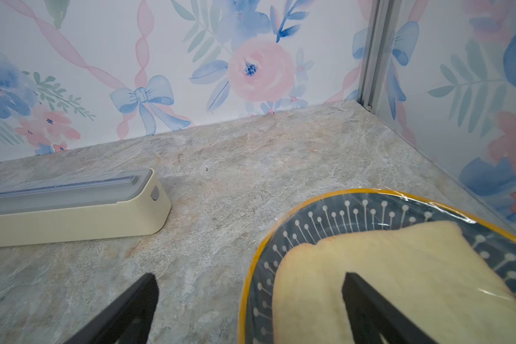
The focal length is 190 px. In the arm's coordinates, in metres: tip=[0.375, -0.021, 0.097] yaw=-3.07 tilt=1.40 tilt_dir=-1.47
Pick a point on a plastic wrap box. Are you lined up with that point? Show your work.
Plastic wrap box: at (71, 209)
Spot straight below the gripper: (267, 327)
Gap right in the image ≈ -0.212 m
Gap up in the image ≈ 0.102 m
Image right, in the arm's axes = (cos(yaw), sin(yaw)) = (cos(-3.07), sin(-3.07)) = (-0.997, -0.072)
Image up, in the arm's axes = (-sin(yaw), cos(yaw)) = (0.072, -0.997)
Move = gap right × image right + gap up × image up = -0.212 × (-0.997, -0.072) + 0.102 × (0.072, -0.997) = (0.219, -0.086) m
New position = tip + move = (0.375, -0.021) + (0.219, -0.086) = (0.594, -0.107) m
Length of the move = √(0.219² + (-0.086)²) = 0.235 m
Lined up (within 0.02 m)? 0.235 ≥ 0.02, so no
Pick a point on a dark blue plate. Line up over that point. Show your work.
Dark blue plate: at (334, 209)
Spot straight below the gripper: (267, 327)
Gap right in the image ≈ 0.068 m
Gap up in the image ≈ 0.087 m
Image right, in the arm's axes = (cos(yaw), sin(yaw)) = (cos(-3.07), sin(-3.07)) = (-0.997, -0.072)
Image up, in the arm's axes = (-sin(yaw), cos(yaw)) = (0.072, -0.997)
Move = gap right × image right + gap up × image up = 0.068 × (-0.997, -0.072) + 0.087 × (0.072, -0.997) = (-0.062, -0.092) m
New position = tip + move = (0.375, -0.021) + (-0.062, -0.092) = (0.313, -0.113) m
Length of the move = √((-0.062)² + (-0.092)²) = 0.111 m
Lined up before the move (within 0.02 m)? 0.111 ≥ 0.02, so no
